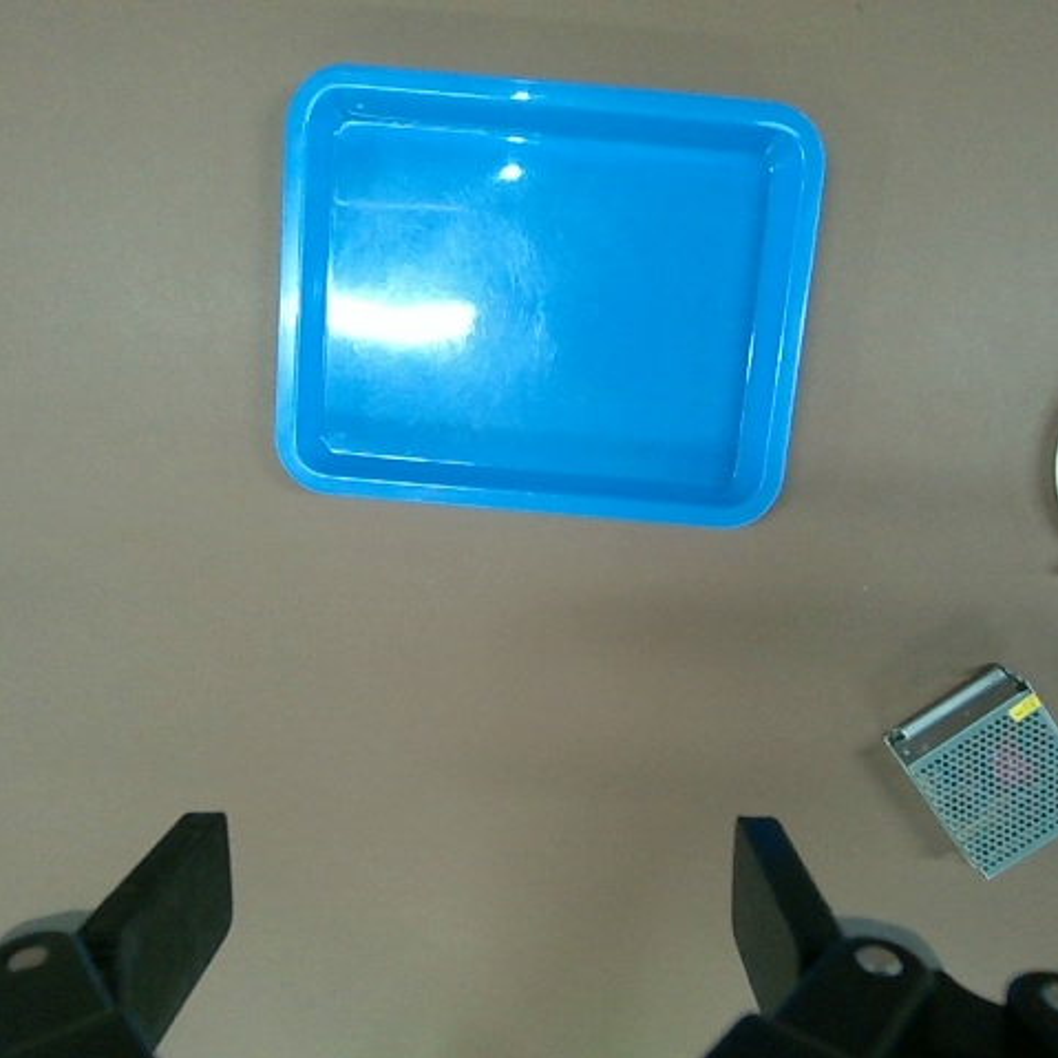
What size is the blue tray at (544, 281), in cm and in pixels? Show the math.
Physical size ≈ 33.1 cm
Edges: (284, 275), (803, 318)
Size in pixels = √((803 − 284)² + (318 − 275)²) = 521 px
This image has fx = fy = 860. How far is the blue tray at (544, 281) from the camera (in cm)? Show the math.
Distance from the camera = focal length × physical size / size in pixels = 860 × 33.1 / 521 = 54.6 cm
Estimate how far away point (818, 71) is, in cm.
54.3
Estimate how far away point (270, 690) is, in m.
0.617
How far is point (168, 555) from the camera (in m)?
0.599
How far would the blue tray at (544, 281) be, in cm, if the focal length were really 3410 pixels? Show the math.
Distance from the camera = focal length × physical size / size in pixels = 3410 × 33.1 / 521 = 216.6 cm
